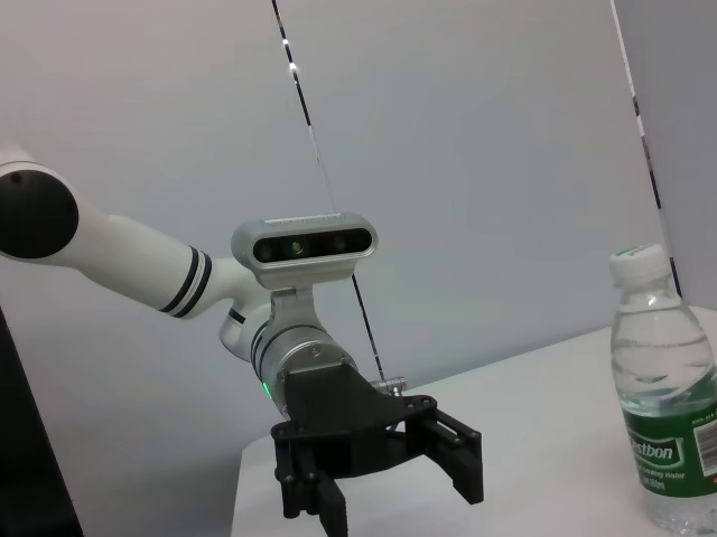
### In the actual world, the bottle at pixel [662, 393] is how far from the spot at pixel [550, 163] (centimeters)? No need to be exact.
50 centimeters

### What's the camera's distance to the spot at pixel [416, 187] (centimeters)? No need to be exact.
84 centimeters

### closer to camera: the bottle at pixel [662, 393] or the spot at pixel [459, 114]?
the bottle at pixel [662, 393]

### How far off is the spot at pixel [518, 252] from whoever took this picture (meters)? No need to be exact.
0.87 meters

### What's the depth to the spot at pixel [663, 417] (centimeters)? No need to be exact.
40 centimeters

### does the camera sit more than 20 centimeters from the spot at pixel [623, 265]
yep

